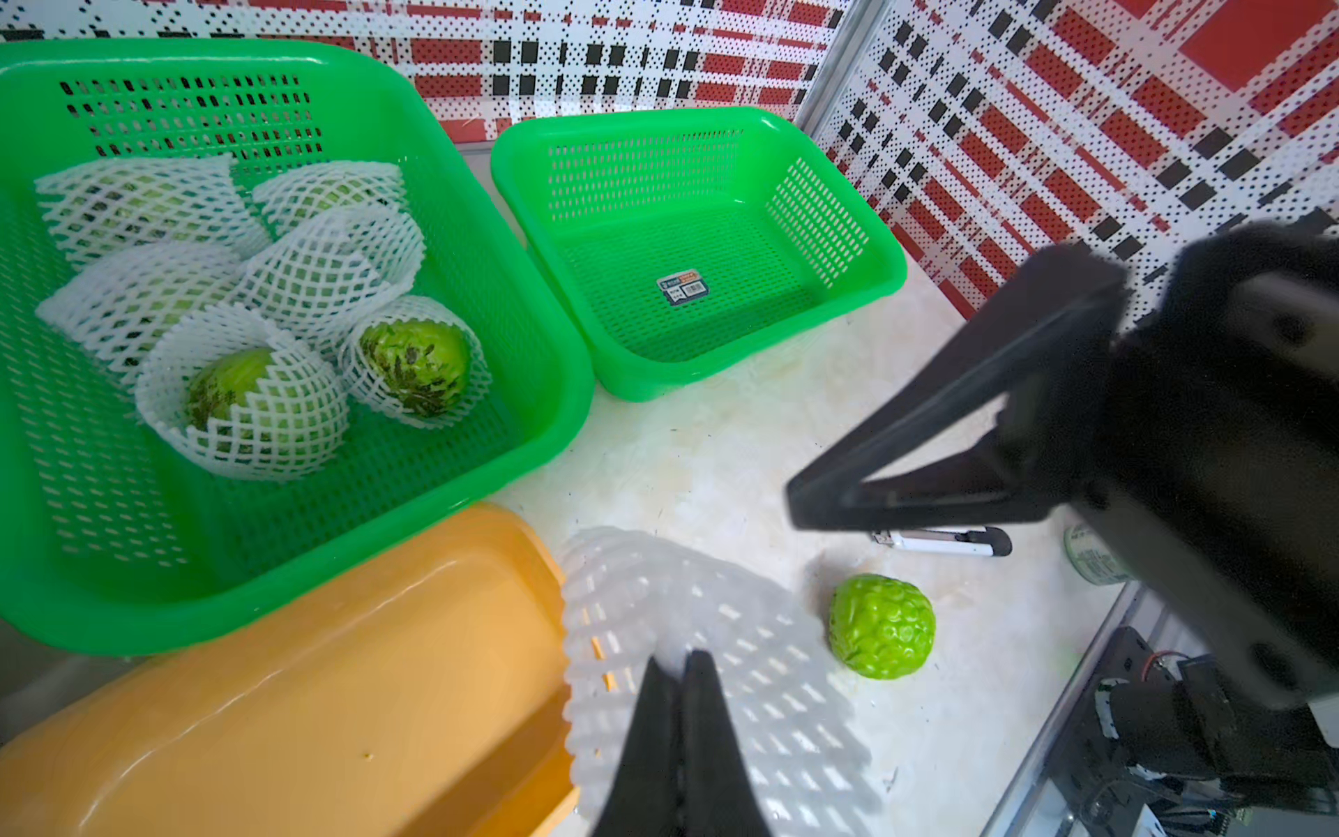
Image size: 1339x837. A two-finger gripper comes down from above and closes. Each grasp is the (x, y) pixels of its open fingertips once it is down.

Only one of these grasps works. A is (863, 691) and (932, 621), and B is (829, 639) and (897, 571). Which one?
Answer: B

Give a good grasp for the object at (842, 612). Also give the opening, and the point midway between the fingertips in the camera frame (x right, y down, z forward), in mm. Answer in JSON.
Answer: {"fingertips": [[856, 561], [900, 697]], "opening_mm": 89, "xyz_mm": [150, 149, 354]}

